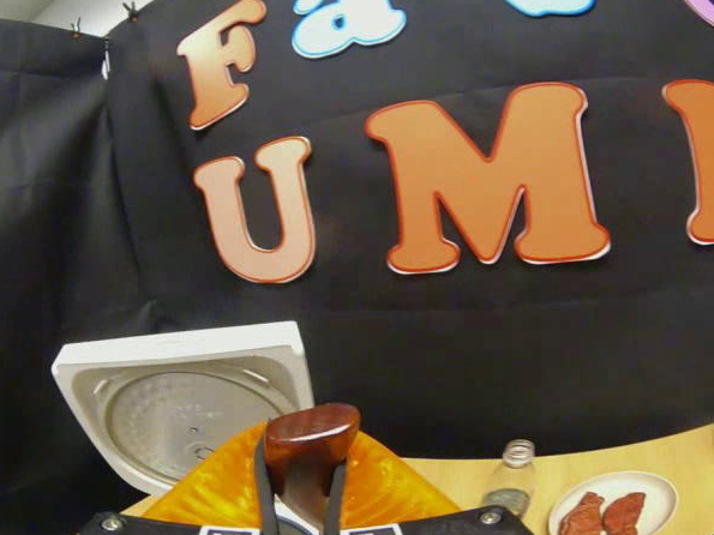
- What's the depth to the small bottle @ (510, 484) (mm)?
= 324
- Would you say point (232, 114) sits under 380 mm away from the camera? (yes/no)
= no
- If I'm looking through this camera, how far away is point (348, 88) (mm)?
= 610
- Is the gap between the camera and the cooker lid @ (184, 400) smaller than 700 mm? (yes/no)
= yes
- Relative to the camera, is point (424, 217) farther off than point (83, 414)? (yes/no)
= yes
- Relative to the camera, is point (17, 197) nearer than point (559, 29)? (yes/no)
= no
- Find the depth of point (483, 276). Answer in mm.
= 595
